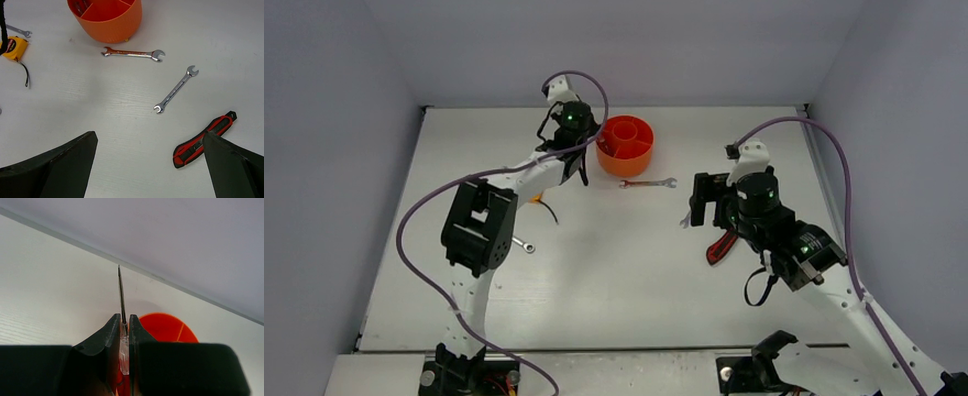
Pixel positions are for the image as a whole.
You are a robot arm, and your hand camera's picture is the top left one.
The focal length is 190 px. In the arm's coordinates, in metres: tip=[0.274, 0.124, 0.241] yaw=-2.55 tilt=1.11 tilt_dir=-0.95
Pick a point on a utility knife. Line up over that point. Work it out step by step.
Utility knife: at (192, 149)
Where the gripper would land: (159, 149)
Gap right in the picture ≈ 0.063 m
Gap up in the picture ≈ -0.004 m
Picture right, in the arm's axes = (cos(yaw), sin(yaw)) = (cos(-2.55), sin(-2.55)) = (-0.830, -0.558)
Picture up, in the arm's axes = (-sin(yaw), cos(yaw)) = (0.558, -0.830)
Move = gap right × picture right + gap up × picture up = 0.063 × (-0.830, -0.558) + (-0.004) × (0.558, -0.830) = (-0.055, -0.032) m
Target = tip + move = (0.274, 0.124) + (-0.055, -0.032) = (0.219, 0.092) m
Length of the move = √((-0.055)² + (-0.032)²) = 0.064 m
Already lined up (within 0.02 m)? 0.064 ≥ 0.02, so no
